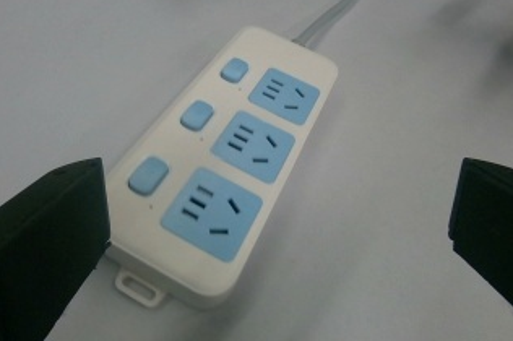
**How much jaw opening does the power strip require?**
0.072 m

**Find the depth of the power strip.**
0.168 m

